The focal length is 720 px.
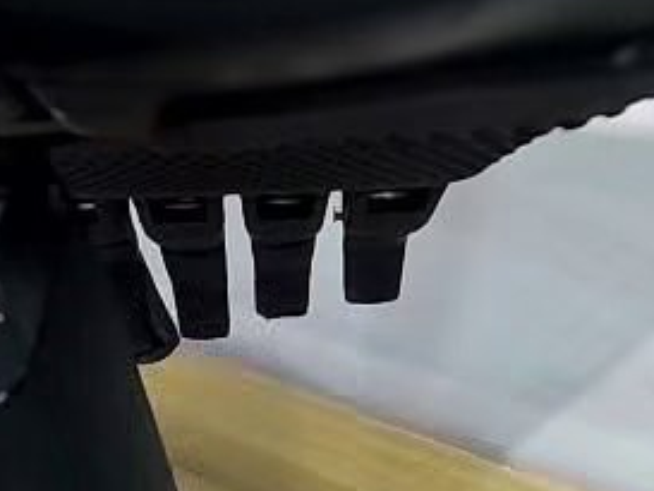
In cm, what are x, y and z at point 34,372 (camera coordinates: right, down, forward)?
(-2.3, 1.0, 5.3)

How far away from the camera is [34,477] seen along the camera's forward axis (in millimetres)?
53

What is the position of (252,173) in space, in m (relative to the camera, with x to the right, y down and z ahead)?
(-0.008, -0.007, 0.074)

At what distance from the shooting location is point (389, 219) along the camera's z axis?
114 millimetres

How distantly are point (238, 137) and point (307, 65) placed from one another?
0.010 meters

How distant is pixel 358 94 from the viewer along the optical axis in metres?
0.057

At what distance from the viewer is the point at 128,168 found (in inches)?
2.71

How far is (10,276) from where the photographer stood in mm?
52

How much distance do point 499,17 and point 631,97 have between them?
0.056ft

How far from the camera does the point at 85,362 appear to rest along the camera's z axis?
0.058 meters

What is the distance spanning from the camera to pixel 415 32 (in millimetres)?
53

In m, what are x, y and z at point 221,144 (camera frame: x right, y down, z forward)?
(-0.009, -0.008, 0.062)

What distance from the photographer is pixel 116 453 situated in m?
0.061

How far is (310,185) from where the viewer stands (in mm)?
81

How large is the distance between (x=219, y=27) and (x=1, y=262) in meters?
0.023
